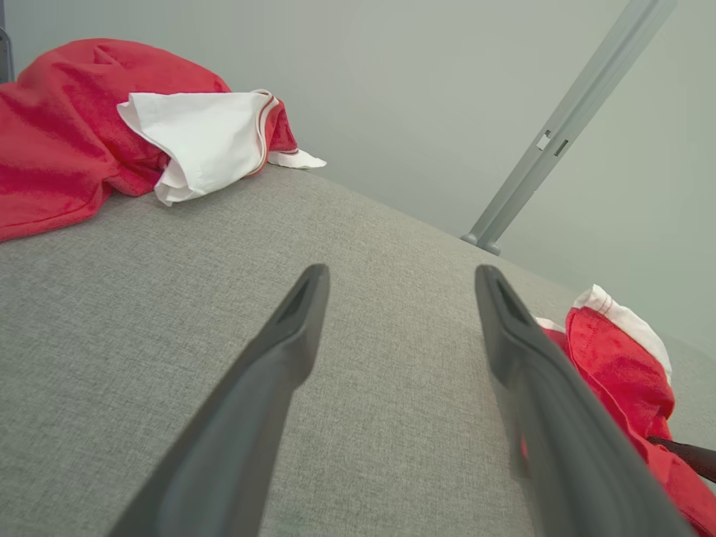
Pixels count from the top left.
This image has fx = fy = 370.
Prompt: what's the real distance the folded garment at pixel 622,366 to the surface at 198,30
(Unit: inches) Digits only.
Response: 29.8

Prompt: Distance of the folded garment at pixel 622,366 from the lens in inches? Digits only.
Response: 9.7

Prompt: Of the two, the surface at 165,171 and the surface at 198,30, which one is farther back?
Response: surface at 198,30

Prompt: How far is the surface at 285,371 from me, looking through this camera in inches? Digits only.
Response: 3.0

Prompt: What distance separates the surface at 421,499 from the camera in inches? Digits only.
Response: 7.7

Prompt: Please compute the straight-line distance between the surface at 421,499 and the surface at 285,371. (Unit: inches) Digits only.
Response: 6.5

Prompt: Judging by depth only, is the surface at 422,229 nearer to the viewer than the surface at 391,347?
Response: Nope.

